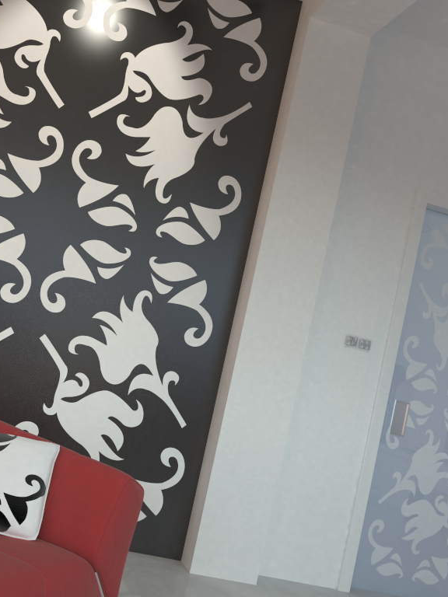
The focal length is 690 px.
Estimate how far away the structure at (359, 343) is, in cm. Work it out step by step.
Edge pixels: (345, 340), (370, 345)
True size: about 16.2 cm
Size in pixels = sqrt((370 - 345)^2 + (345 - 340)^2) = 25 px
Depth = focal length * true size / size in pixels = 690 * 16.2 / 25 = 447.1 cm
